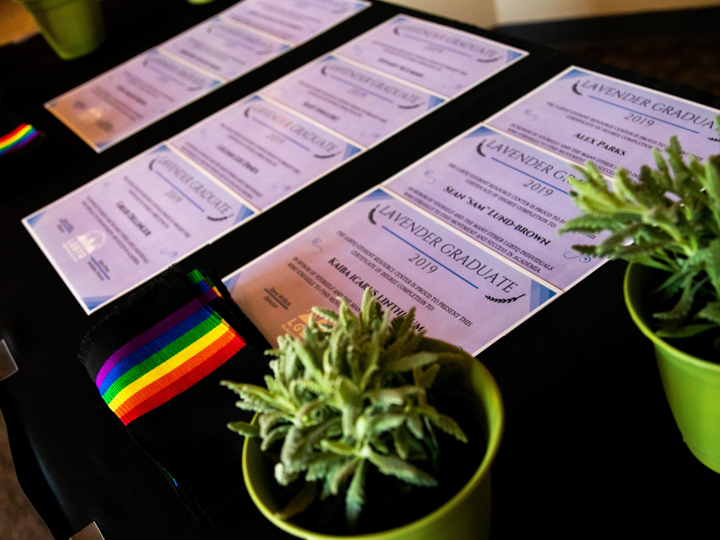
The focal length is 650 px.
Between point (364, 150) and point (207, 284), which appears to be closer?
point (207, 284)

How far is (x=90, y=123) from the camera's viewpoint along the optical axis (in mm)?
1291

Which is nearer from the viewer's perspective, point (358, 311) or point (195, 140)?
point (358, 311)

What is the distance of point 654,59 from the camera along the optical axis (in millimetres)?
2420

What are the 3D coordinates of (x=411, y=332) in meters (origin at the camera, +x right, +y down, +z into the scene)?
(0.04, 0.05, 0.51)

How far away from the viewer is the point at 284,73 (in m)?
1.27

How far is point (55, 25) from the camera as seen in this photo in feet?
4.68

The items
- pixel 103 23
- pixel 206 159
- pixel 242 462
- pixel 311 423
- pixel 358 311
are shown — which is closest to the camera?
pixel 311 423

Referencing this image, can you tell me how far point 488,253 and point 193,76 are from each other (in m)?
0.84

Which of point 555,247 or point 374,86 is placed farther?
point 374,86

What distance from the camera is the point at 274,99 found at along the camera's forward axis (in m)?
1.21

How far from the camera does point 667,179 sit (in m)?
0.46

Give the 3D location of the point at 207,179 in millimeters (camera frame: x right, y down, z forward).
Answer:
(-253, -149, 1073)

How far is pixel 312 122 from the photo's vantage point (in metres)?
1.12

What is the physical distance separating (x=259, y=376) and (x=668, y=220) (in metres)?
0.44

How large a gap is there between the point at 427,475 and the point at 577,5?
246 centimetres

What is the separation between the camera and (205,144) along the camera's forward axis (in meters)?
1.16

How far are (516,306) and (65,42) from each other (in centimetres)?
125

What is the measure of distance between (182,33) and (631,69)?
163 centimetres

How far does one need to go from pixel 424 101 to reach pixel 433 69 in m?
0.10

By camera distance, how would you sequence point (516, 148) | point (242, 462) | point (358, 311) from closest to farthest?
point (242, 462)
point (358, 311)
point (516, 148)

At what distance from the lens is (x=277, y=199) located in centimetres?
99

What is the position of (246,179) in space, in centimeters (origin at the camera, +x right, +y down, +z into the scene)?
(-18, -15, 105)
